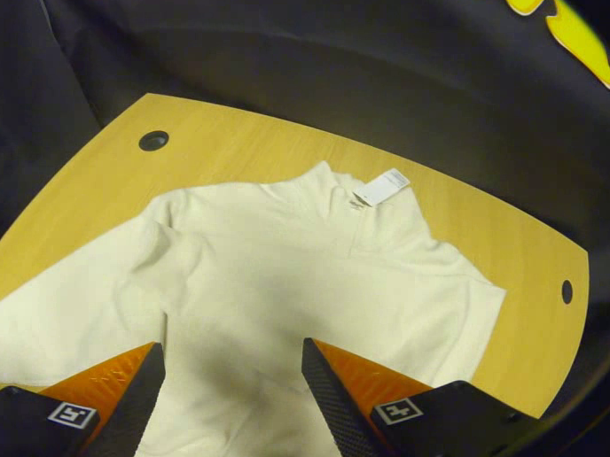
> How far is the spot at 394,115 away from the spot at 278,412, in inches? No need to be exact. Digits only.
19
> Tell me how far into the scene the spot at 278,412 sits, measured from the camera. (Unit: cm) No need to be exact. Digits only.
23
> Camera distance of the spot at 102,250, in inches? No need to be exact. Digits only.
12
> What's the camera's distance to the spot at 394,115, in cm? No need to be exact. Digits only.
41
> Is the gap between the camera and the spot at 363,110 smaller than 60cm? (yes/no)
yes
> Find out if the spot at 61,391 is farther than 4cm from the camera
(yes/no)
yes
